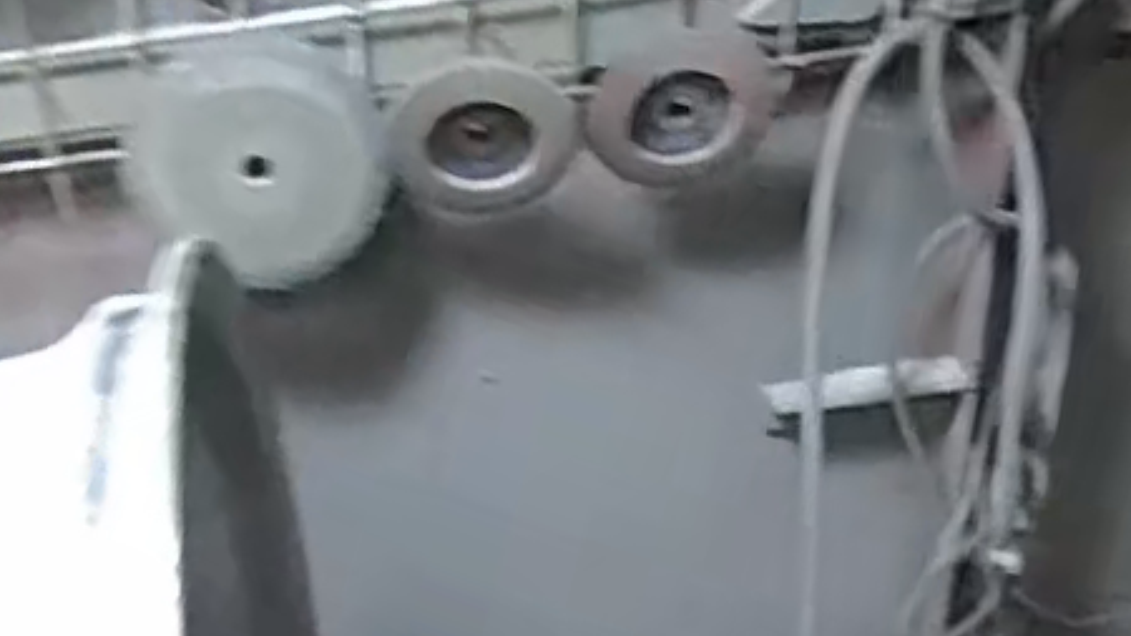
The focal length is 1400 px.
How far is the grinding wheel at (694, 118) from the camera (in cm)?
73.9
